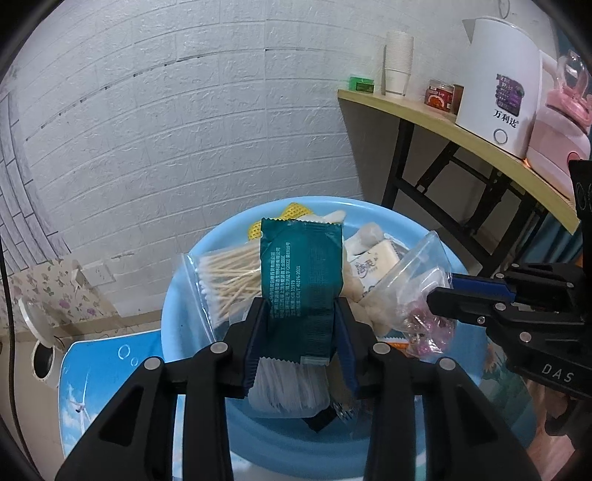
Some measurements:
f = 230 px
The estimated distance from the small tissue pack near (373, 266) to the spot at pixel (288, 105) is 49.1 centimetres.
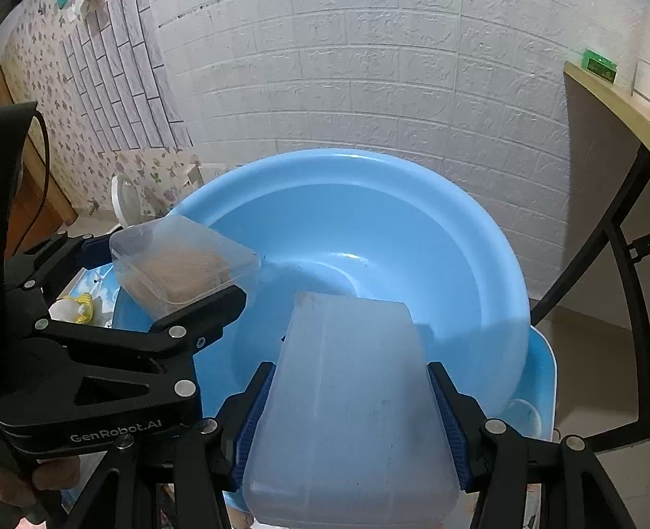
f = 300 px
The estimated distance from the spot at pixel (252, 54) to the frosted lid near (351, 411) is 67.5 centimetres.
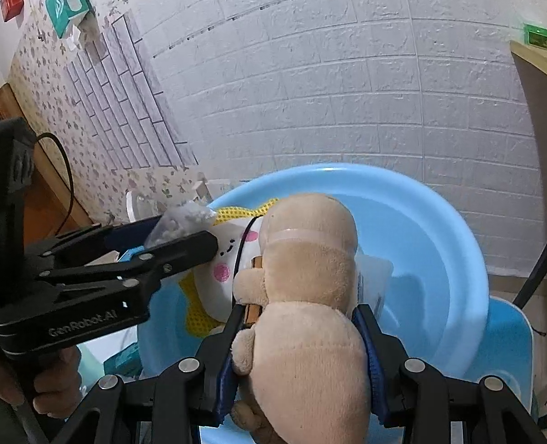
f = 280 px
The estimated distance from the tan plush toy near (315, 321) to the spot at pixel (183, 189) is 106.3 centimetres.
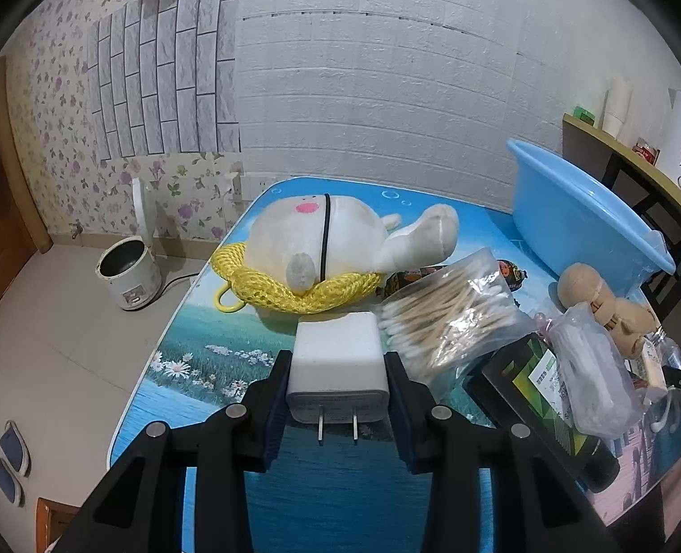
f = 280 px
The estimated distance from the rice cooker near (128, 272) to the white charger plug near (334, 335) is 88.9 centimetres.
